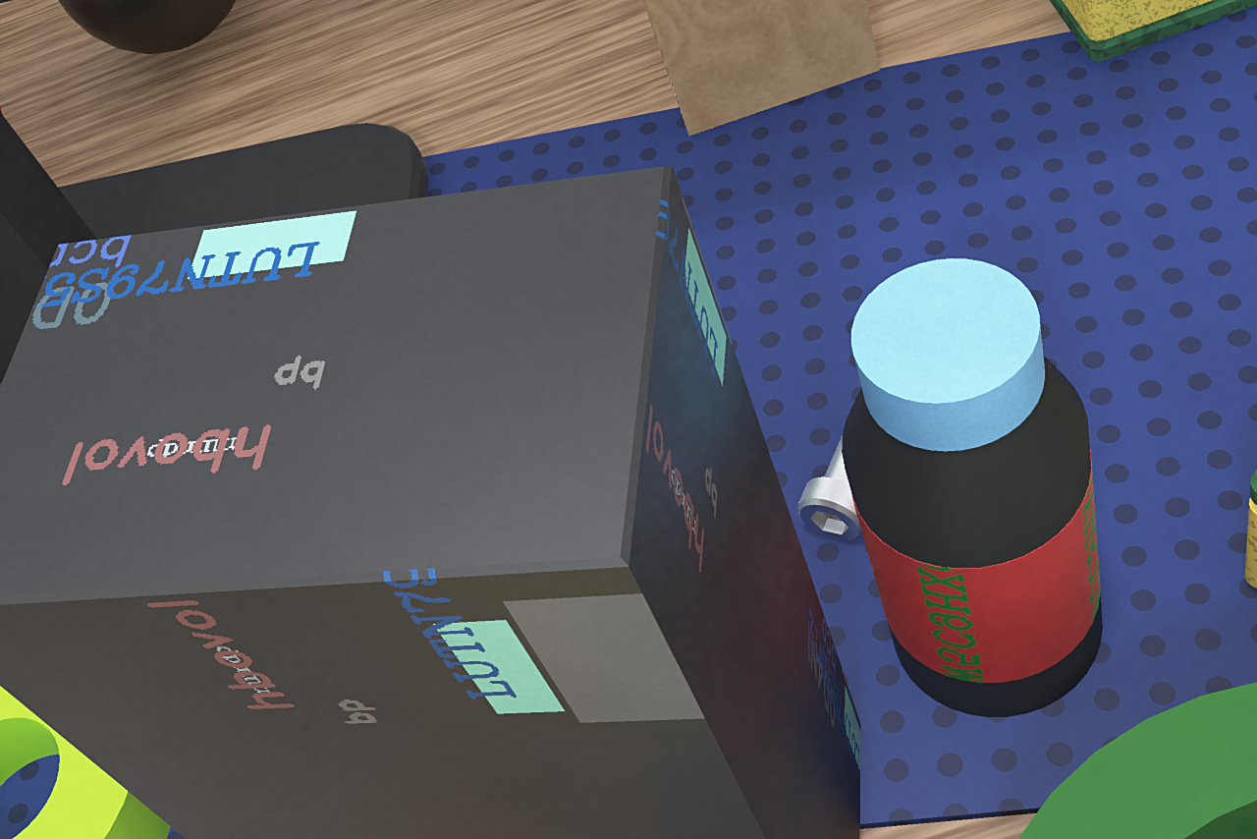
- How much greater is the camera distance to the surface at (870, 463) than to the surface at (759, 708)? No need to be exact. Don't use digits.
- Two inches
- Using depth, how far is the surface at (151, 569) from the surface at (870, 463)? No need to be exact. Don't use digits.
- Five inches
- Tell me the distance from the viewpoint to the surface at (765, 578). No need to be exact. Don't use digits.
- Nine inches
- For my depth test, please say which of the surface at (817, 53) and the bottle located at (973, 489) is the farther object.
- The surface at (817, 53)
- What's the range from the camera to the surface at (72, 518)? No need to be exact. Don't use digits.
- Eight inches
- Give me the range from the camera to the surface at (767, 195). No need to be exact. Don't use digits.
- Seventeen inches
- Depth reading at the surface at (151, 569)? No need to be exact. Don't use digits.
- Seven inches
